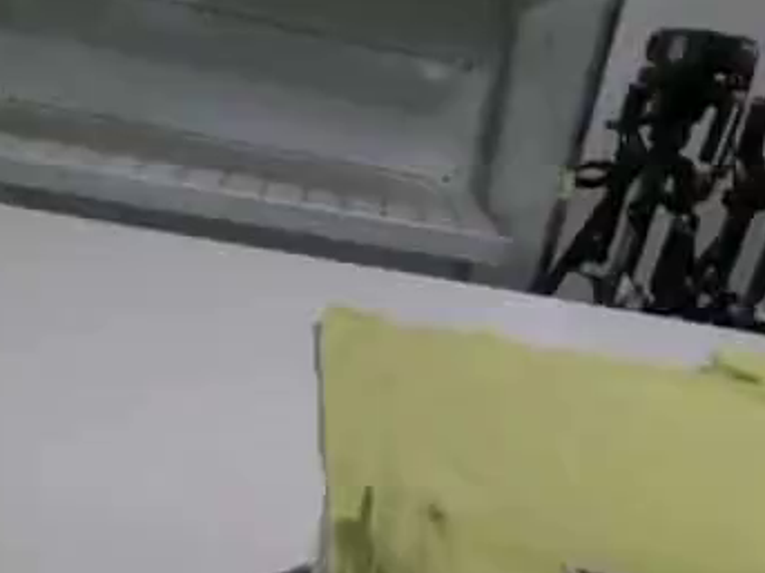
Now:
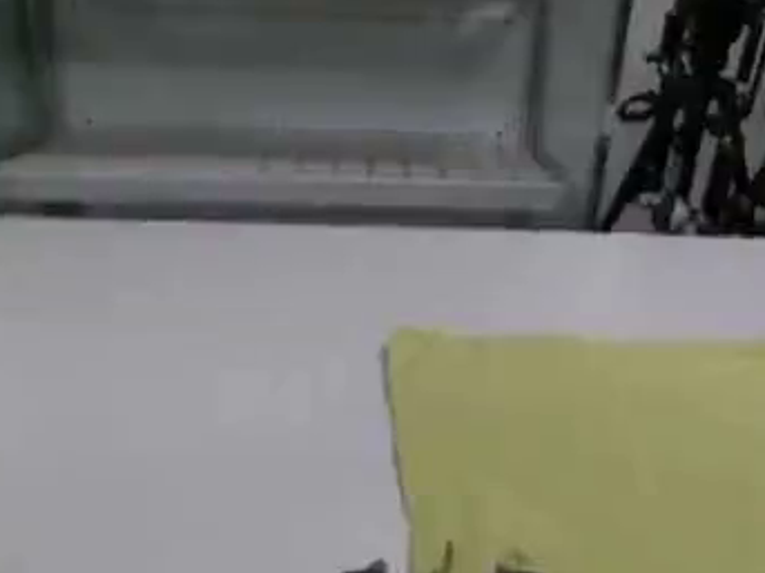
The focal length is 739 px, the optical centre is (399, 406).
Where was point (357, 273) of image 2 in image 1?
[269, 306]
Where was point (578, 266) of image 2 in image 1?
[538, 333]
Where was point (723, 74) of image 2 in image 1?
[683, 152]
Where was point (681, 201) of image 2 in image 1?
[627, 275]
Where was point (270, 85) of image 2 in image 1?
[207, 89]
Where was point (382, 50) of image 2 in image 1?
[333, 72]
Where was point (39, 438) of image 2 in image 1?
out of view
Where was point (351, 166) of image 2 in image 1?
[284, 187]
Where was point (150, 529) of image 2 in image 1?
out of view
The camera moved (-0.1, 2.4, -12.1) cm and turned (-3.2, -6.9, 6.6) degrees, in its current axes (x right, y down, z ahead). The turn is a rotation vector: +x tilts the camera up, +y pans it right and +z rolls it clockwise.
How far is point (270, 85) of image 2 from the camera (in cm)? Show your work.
Same point in image 1: (207, 89)
Lens distortion: small
Without the rotation = (207, 89) rotated by (3.2, 6.9, -6.6) degrees = (259, 68)
Shift in y = 68 - 85 = -17 px
Pixels from centre = 68 - 406 = -338 px
Depth = (focal length * move down - pixels from centre * move ahead) / shift = (739 * 2.4 - (-338) * (-12.1)) / (-17) = (1773.6 - 4089.8) / (-17) = -2316.2 / (-17) = 136.2 cm
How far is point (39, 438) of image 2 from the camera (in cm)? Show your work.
Same point in image 1: out of view, so can't triangulate
Depth: about 36.8 cm
